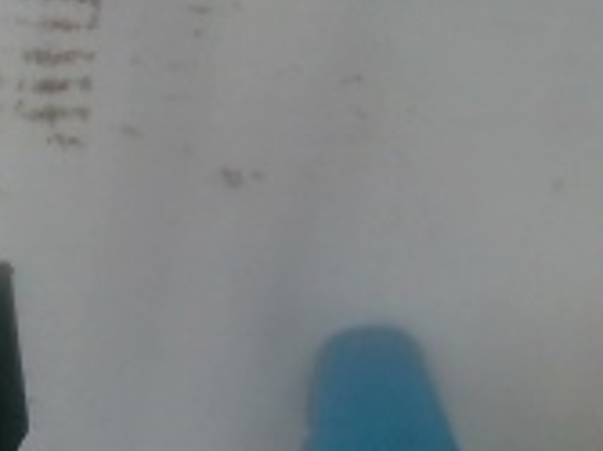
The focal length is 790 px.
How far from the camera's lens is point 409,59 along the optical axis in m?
0.300

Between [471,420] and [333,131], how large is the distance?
126mm

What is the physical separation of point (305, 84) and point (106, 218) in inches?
3.72

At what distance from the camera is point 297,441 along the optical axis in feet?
1.032

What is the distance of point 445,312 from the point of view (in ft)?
1.010

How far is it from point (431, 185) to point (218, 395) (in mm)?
118

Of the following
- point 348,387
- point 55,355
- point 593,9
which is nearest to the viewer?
point 348,387

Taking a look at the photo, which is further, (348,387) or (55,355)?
(55,355)

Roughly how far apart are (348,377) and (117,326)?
0.107 meters

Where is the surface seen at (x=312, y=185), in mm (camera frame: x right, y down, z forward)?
(4, -15, 306)

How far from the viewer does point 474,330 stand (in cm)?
30.8

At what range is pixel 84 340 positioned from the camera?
315 mm

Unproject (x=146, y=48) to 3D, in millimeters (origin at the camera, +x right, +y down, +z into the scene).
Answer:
(-61, -69, 304)

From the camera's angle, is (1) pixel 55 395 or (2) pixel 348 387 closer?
(2) pixel 348 387

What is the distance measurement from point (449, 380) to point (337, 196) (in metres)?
0.085

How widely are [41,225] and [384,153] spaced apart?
0.458 feet

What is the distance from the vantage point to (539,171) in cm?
30.2

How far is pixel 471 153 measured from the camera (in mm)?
302

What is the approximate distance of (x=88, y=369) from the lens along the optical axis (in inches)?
12.44

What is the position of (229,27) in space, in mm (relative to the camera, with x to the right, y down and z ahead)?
(-28, -76, 302)

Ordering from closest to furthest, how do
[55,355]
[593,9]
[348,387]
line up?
[348,387], [593,9], [55,355]

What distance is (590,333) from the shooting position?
1.005 feet
